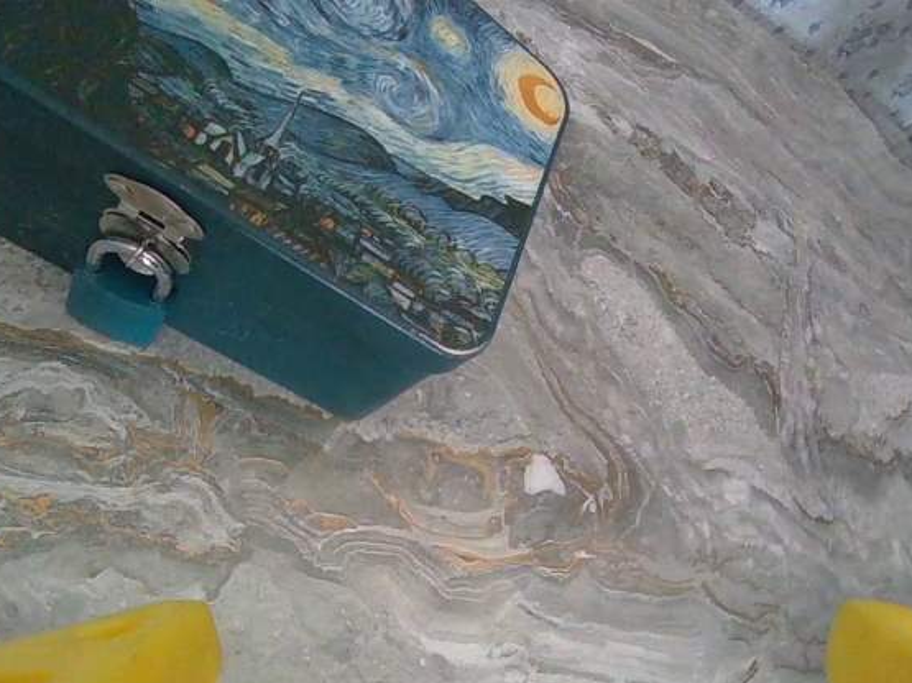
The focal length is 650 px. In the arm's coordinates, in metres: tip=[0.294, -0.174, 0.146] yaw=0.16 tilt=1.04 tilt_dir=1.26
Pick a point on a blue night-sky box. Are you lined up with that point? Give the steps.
Blue night-sky box: pixel (349, 156)
Going straight down, the gripper lands at: (240, 654)
Error right in the picture ≈ -0.017 m (as if seen from straight overhead; perspective puts the point's pixel right of the landing spot)
Error up in the picture ≈ 0.117 m
Picture right, in the arm's axes = (cos(yaw), sin(yaw)) = (cos(0.16), sin(0.16)) = (0.987, 0.159)
Picture up, in the arm's axes = (-sin(yaw), cos(yaw)) = (-0.159, 0.987)
Move = error right × picture right + error up × picture up = -0.017 × (0.987, 0.159) + 0.117 × (-0.159, 0.987) = (-0.035, 0.113) m
New position = tip + move = (0.294, -0.174) + (-0.035, 0.113) = (0.259, -0.061) m
Length of the move = √((-0.035)² + 0.113²) = 0.118 m
Lined up (within 0.02 m)? 0.118 ≥ 0.02, so no
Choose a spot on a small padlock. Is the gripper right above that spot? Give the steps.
Small padlock: pixel (117, 293)
Going straight down, the gripper lands at: (240, 654)
Error right in the picture ≈ -0.056 m
Error up in the picture ≈ 0.086 m
Picture right, in the arm's axes = (cos(yaw), sin(yaw)) = (cos(0.16), sin(0.16)) = (0.987, 0.159)
Picture up, in the arm's axes = (-sin(yaw), cos(yaw)) = (-0.159, 0.987)
Move = error right × picture right + error up × picture up = -0.056 × (0.987, 0.159) + 0.086 × (-0.159, 0.987) = (-0.069, 0.076) m
New position = tip + move = (0.294, -0.174) + (-0.069, 0.076) = (0.225, -0.098) m
Length of the move = √((-0.069)² + 0.076²) = 0.103 m
Lined up (within 0.02 m)? 0.103 ≥ 0.02, so no
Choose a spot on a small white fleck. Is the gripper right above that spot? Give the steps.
Small white fleck: pixel (543, 476)
Going straight down, the gripper lands at: (240, 654)
Error right in the picture ≈ 0.112 m
Error up in the picture ≈ 0.074 m
Picture right, in the arm's axes = (cos(yaw), sin(yaw)) = (cos(0.16), sin(0.16)) = (0.987, 0.159)
Picture up, in the arm's axes = (-sin(yaw), cos(yaw)) = (-0.159, 0.987)
Move = error right × picture right + error up × picture up = 0.112 × (0.987, 0.159) + 0.074 × (-0.159, 0.987) = (0.099, 0.091) m
New position = tip + move = (0.294, -0.174) + (0.099, 0.091) = (0.393, -0.083) m
Length of the move = √(0.099² + 0.091²) = 0.134 m
Lined up (within 0.02 m)? 0.134 ≥ 0.02, so no
